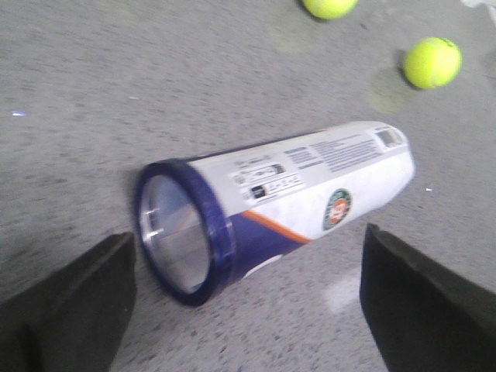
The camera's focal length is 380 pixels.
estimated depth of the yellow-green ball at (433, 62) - 481mm
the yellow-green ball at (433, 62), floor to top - 64mm
